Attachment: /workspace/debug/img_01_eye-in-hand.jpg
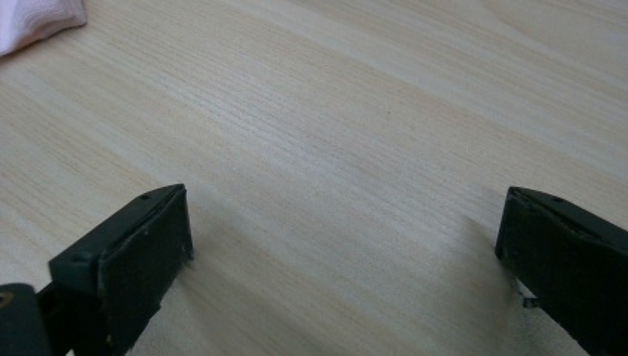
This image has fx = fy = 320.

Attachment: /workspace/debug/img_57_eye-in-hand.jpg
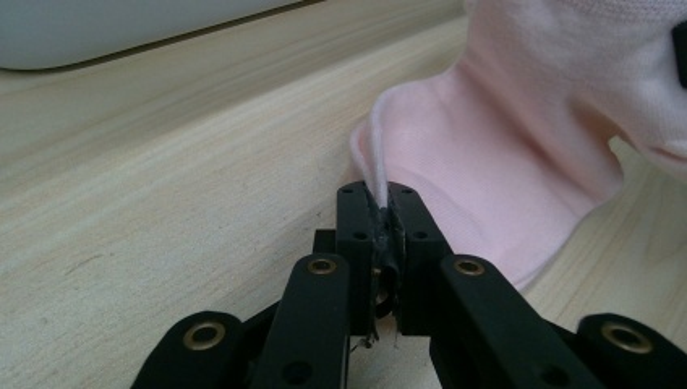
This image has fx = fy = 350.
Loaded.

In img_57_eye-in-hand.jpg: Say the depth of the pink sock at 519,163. Somewhere near 0.13 meters.
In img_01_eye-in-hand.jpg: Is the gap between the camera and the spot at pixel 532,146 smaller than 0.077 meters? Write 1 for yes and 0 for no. 0
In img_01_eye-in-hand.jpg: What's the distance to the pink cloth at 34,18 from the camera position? Close to 0.15 meters.
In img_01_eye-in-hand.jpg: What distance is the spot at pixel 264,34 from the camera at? About 0.16 meters.
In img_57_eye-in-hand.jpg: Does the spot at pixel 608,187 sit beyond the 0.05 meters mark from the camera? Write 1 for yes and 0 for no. 1
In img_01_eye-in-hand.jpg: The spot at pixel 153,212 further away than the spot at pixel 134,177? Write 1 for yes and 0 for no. 0
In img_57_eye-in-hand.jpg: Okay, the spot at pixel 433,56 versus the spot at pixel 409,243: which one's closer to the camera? It's the spot at pixel 409,243.
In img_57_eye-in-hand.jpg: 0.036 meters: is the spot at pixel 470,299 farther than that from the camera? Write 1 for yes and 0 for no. 1
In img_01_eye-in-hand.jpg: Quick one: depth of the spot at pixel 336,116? 0.14 meters from the camera.
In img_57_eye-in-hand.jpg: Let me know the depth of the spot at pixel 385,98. About 0.13 meters from the camera.
